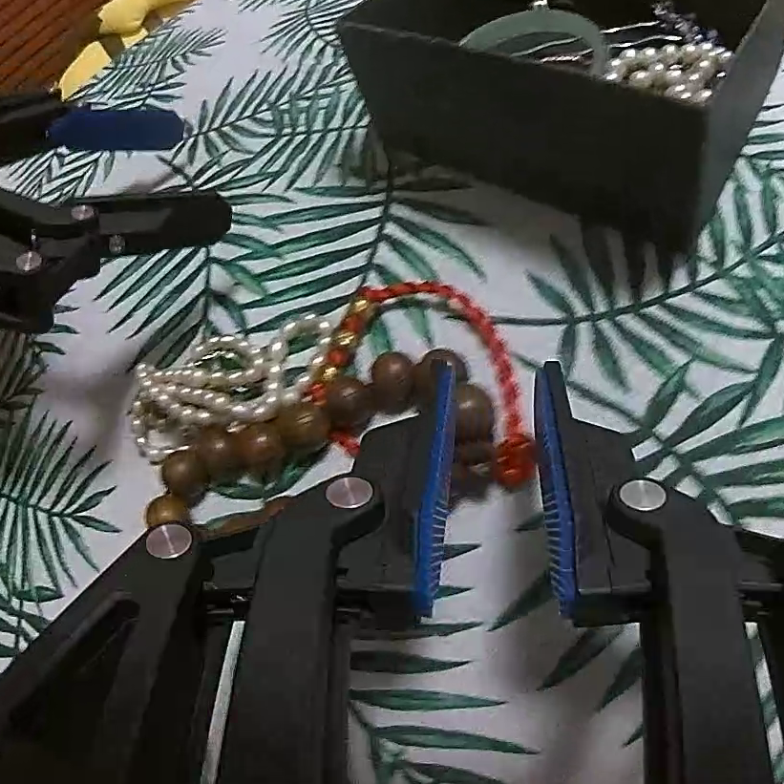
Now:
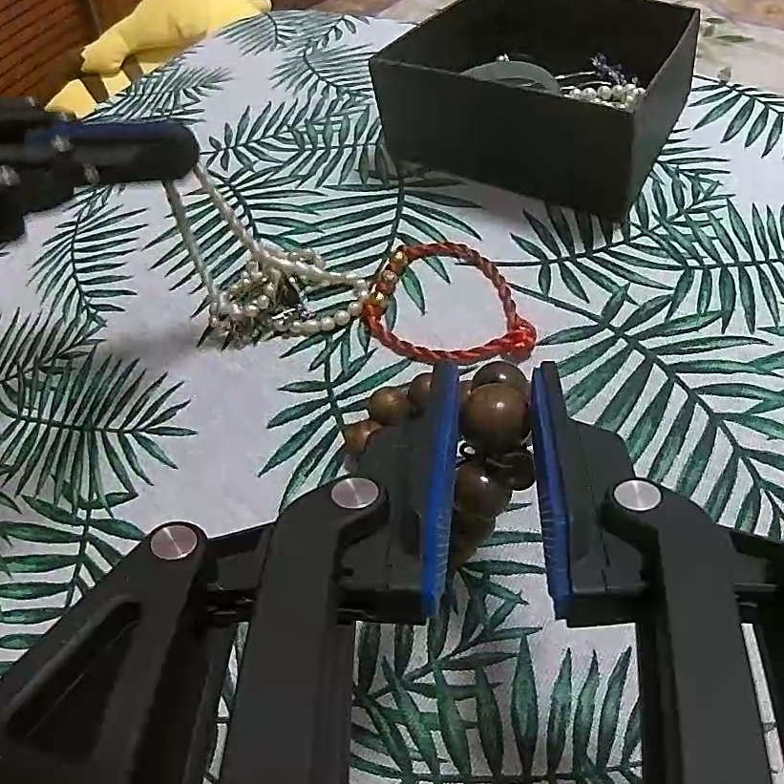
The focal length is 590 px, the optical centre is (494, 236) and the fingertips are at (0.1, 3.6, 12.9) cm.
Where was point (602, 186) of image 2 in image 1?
[660, 203]
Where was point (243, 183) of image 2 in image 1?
[207, 183]
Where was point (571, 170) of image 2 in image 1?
[617, 178]
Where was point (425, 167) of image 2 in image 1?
[424, 162]
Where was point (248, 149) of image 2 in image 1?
[220, 135]
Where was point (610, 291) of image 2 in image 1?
[662, 375]
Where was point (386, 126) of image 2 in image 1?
[371, 110]
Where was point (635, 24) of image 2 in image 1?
out of view
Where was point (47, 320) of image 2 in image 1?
out of view
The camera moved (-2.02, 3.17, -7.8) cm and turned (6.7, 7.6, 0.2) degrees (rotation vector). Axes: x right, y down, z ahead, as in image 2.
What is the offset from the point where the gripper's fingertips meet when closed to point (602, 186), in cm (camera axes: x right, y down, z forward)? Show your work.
Match in image 1: (660, 203)
Lens distortion: small
With the camera's turn undone = (660, 203) rotated by (-6.7, -7.6, -0.2) degrees = (578, 272)
Parallax in y = 272 - 186 = 86 px
Pixels from centre = 272 - 236 = 36 px
Depth = (focal length * move down - pixels from centre * move ahead) / parallax = (590 * 3.17 - 36 * (-7.8)) / 86 = (1870.3 - (-280.8)) / 86 = 2151.1 / 86 = 25.0 cm
Right of the camera = (x - centre x) * depth / focal length = (602 - 494) * 25.0 / 590 = 4.6 cm
Down from the camera = (y - centre y) * depth / focal length = (186 - 236) * 25.0 / 590 = -2.1 cm
From the fingertips = (right, down, depth) - fingertips = (4.6, -2.1, 25.0) - (0.1, 3.6, 12.9) = (4.5, -5.7, 12.1) cm
Is that point where the fingertips would close? no
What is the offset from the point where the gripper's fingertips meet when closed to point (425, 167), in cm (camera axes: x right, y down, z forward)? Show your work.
Match in image 1: (424, 162)
Lens distortion: small
With the camera's turn undone = (424, 162) rotated by (-6.7, -7.6, -0.2) degrees = (344, 231)
Parallax in x = 344 - 425 = -81 px
Pixels from centre = 344 - 494 = -150 px
Depth = (focal length * move right - pixels from centre * move ahead) / parallax = (590 * (-2.02) - (-150) * (-7.8)) / (-81) = (-1191.8 - 1170) / (-81) = -2361.8 / (-81) = 29.2 cm
Right of the camera = (x - centre x) * depth / focal length = (425 - 494) * 29.2 / 590 = -3.4 cm
Down from the camera = (y - centre y) * depth / focal length = (167 - 236) * 29.2 / 590 = -3.4 cm
From the fingertips = (right, down, depth) - fingertips = (-3.4, -3.4, 29.2) - (0.1, 3.6, 12.9) = (-3.5, -7.0, 16.3) cm
Is that point where the fingertips would close? no
